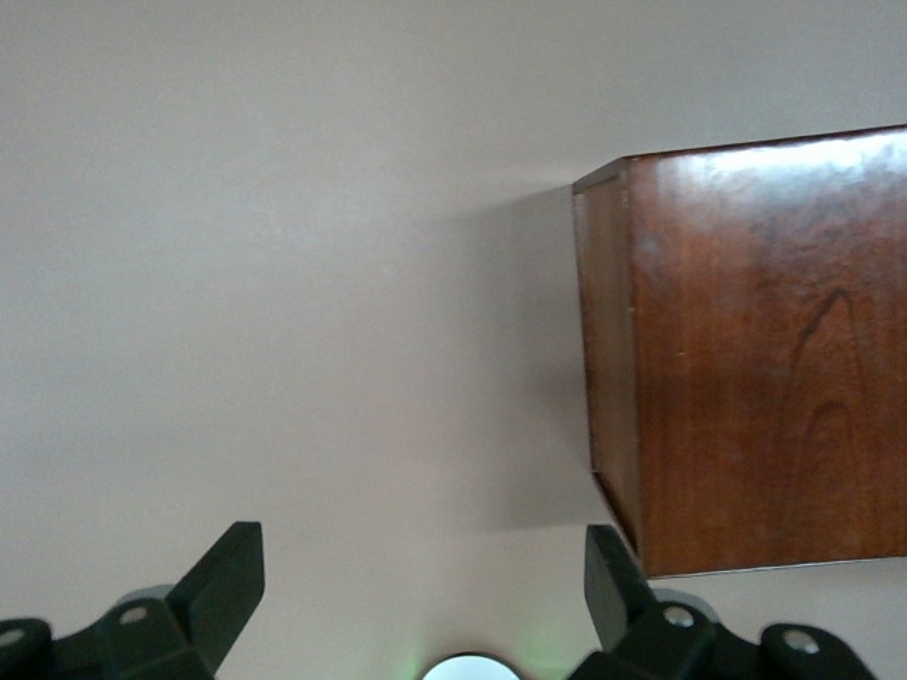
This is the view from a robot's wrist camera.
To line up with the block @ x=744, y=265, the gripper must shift right.
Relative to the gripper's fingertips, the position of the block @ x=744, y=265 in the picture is higher.
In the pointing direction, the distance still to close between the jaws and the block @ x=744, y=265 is 0.255 m.
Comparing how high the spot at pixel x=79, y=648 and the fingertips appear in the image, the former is lower.
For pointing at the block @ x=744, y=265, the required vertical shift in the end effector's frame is up.
